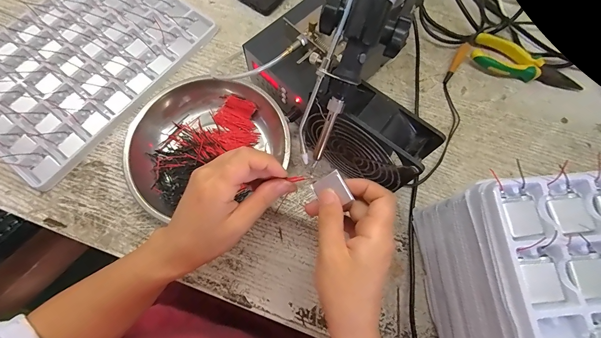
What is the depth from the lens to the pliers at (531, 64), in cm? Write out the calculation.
Edges: (474, 49), (583, 89)
True span across the line of sight ≈ 16.1 cm
Span in pixels = √((583 - 474)² + (89 - 49)²) = 116 px
Focal length ≈ 280 px
Depth = focal length · true span / span in pixels = 280 · 16.1 / 116 = 38.9 cm
